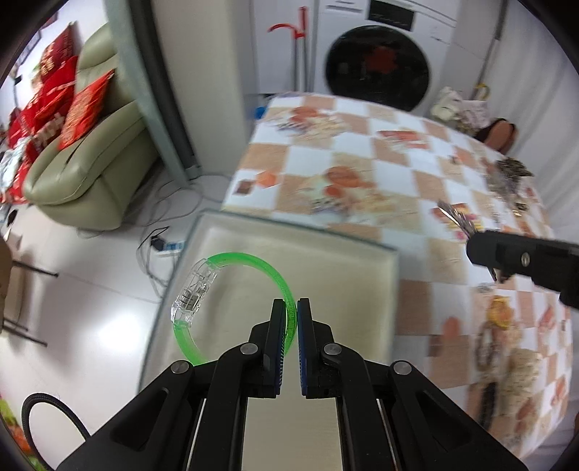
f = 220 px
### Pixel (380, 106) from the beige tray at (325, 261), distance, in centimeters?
39.1 centimeters.

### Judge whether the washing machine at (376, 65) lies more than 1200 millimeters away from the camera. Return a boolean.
False

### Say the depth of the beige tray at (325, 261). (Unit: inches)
9.3 inches.

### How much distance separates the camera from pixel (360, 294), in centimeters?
22.0 centimeters.

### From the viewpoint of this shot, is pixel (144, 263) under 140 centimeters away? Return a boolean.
True

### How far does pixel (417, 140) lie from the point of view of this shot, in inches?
13.6 inches.

